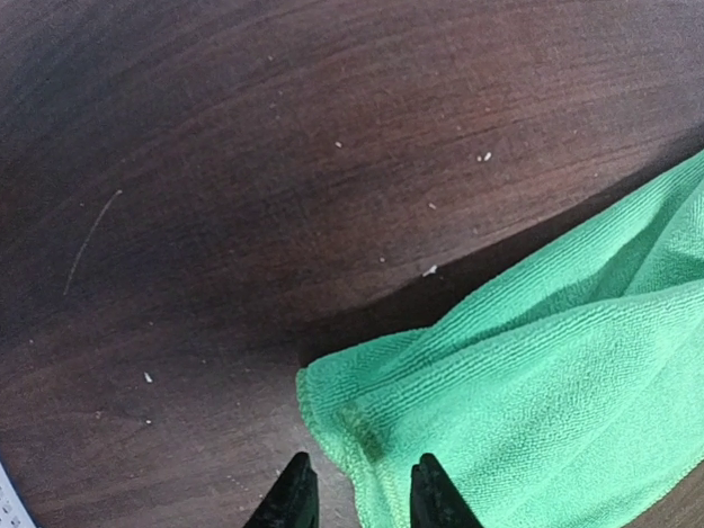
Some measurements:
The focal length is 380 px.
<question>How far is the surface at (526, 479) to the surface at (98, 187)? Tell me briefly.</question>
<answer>Straight line: 8 inches.</answer>
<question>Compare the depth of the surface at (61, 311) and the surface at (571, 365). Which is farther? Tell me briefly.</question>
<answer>I think the surface at (61, 311).</answer>
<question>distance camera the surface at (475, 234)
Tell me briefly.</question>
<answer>Estimated at 5 inches.</answer>
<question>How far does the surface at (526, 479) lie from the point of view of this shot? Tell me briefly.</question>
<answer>Close to 4 inches.</answer>
